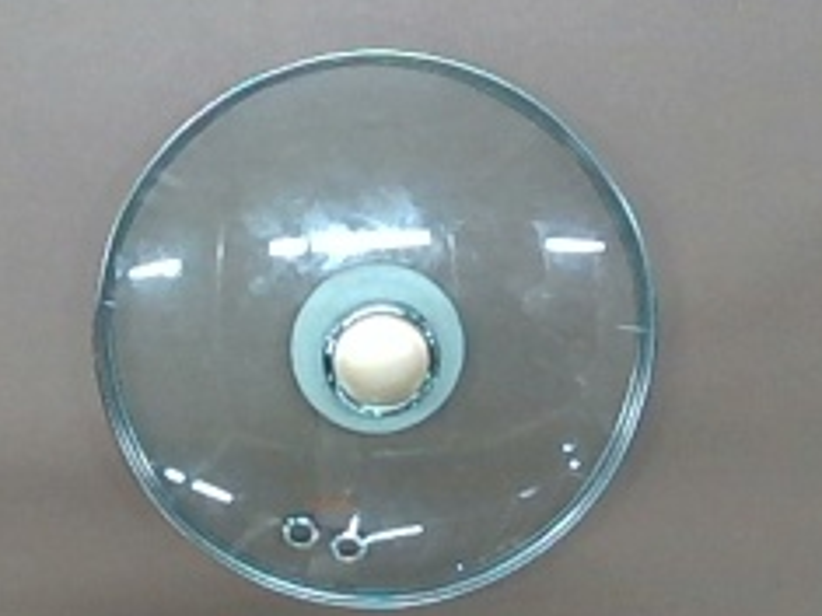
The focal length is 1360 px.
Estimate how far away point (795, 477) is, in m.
0.591
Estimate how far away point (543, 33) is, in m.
0.568
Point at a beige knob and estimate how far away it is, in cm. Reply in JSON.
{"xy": [379, 358], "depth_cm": 53.0}
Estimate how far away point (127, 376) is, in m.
0.587
